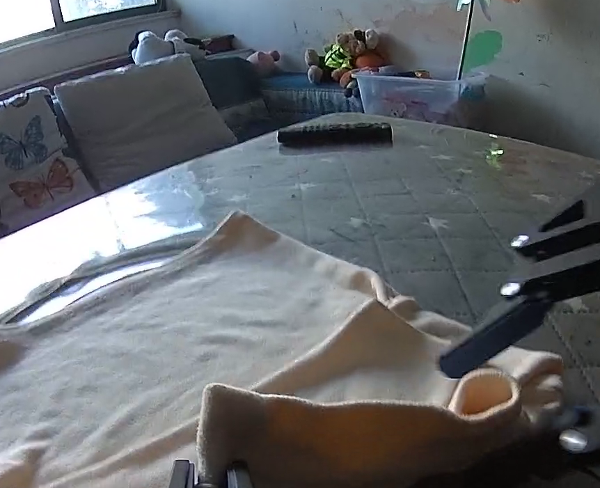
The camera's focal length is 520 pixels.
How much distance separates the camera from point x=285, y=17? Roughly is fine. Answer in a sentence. From the look of it, point x=285, y=17 is 2.3m from the camera.
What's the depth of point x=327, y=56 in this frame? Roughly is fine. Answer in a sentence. The distance between the lens and point x=327, y=56 is 2.1m.
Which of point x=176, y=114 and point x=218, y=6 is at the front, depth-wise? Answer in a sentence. Of point x=176, y=114 and point x=218, y=6, the one in front from the camera's view is point x=176, y=114.
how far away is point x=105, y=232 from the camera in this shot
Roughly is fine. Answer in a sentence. In camera coordinates, point x=105, y=232 has a depth of 0.5m.
